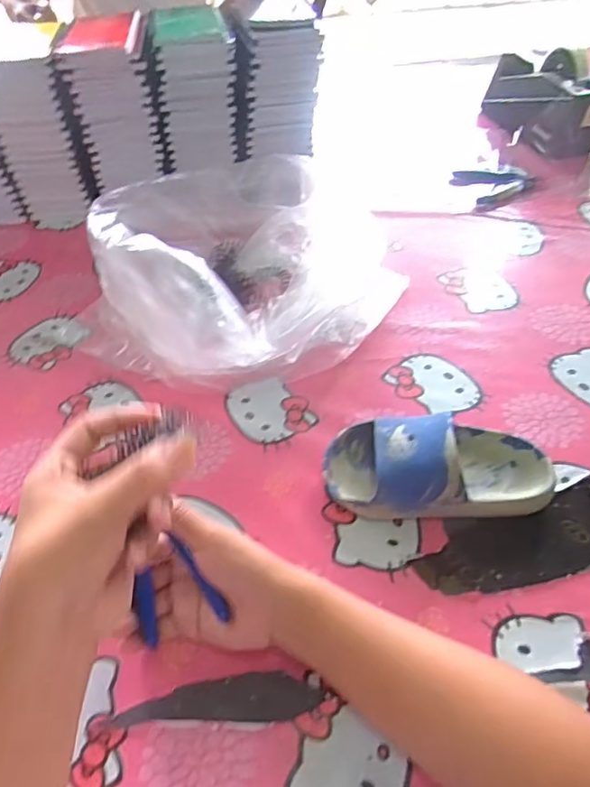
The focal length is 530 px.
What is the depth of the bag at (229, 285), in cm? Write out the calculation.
Edges: (96, 278), (409, 280)
True size across the line of sight ≈ 33.7 cm
Size in the image = √((409 - 96)² + (280 - 278)²) = 313 px
Distance from the camera = focal length · true size / size in the image = 530 · 33.7 / 313 = 57.1 cm
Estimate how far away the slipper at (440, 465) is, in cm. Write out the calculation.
Edges: (322, 470), (553, 465)
True size across the line of sight ≈ 18.3 cm
Size in the image = √((553 - 322)² + (470 - 465)²) = 231 px
Distance from the camera = focal length · true size / size in the image = 530 · 18.3 / 231 = 42.0 cm
